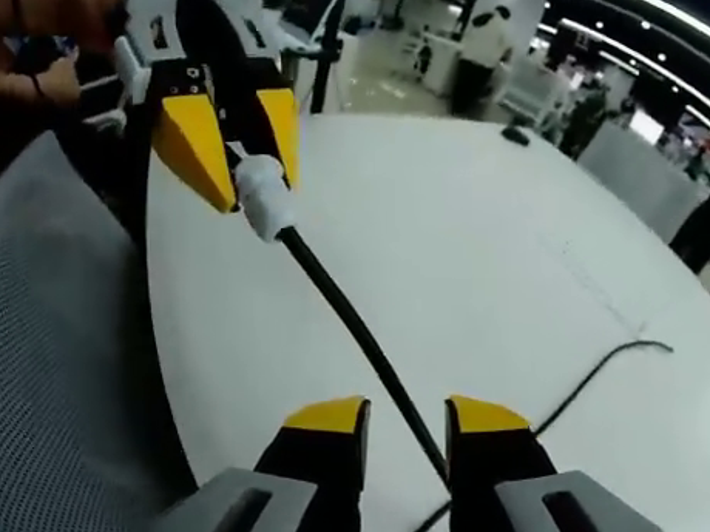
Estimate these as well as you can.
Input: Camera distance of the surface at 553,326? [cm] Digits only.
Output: 35.9
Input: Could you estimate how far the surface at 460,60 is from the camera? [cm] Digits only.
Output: 294.9
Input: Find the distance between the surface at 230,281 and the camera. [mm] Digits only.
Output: 316
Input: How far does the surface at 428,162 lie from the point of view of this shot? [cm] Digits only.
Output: 59.4
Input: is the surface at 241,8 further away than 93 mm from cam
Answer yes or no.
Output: Yes.
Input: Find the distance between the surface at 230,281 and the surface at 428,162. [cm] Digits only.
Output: 44.1
